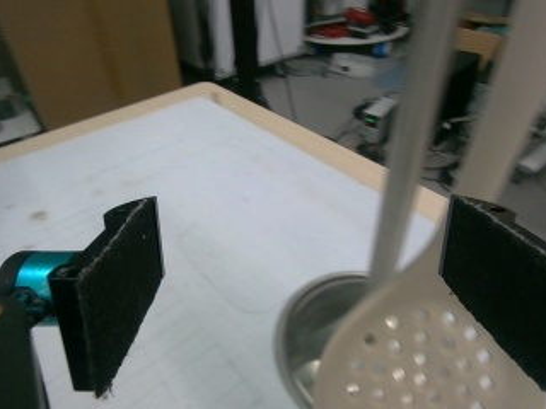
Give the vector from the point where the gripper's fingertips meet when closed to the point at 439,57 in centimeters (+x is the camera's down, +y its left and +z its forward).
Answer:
(-6.6, -6.2, 3.9)

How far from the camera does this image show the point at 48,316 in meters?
0.066

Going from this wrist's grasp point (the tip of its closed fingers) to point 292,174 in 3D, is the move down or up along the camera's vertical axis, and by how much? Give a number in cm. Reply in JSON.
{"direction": "up", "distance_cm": 4.6}

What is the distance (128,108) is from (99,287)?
2.258 feet

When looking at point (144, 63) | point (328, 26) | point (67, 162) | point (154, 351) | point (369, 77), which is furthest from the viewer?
point (328, 26)

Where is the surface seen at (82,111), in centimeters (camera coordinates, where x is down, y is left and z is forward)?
(-47.3, 96.9, 185.2)

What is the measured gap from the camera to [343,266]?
0.366 m

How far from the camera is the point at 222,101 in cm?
71.0

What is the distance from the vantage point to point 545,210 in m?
1.363

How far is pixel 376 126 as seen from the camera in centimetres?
168.9

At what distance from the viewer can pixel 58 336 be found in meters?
0.314

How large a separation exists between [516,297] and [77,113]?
6.916ft

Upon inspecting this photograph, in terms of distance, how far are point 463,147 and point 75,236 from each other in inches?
62.70

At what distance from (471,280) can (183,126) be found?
1.890ft

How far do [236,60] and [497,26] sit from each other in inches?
69.48

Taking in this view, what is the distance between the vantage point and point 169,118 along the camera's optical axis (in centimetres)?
63.5

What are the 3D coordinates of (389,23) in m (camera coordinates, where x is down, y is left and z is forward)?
(-1.355, -0.869, 2.775)

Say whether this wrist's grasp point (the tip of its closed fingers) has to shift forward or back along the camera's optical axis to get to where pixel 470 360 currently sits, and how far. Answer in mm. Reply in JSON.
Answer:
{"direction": "forward", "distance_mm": 46}

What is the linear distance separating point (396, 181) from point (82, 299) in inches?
6.41

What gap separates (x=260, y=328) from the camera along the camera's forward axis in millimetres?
316

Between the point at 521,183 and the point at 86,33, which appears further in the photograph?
the point at 86,33

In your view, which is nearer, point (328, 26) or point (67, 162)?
point (67, 162)

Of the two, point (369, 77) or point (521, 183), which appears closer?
point (521, 183)

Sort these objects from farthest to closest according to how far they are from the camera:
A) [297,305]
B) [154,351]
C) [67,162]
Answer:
1. [67,162]
2. [297,305]
3. [154,351]

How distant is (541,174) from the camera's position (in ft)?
5.005

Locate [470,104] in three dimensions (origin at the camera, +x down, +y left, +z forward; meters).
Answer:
(-0.411, -0.810, 1.541)

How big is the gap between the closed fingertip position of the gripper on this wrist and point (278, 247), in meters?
0.279
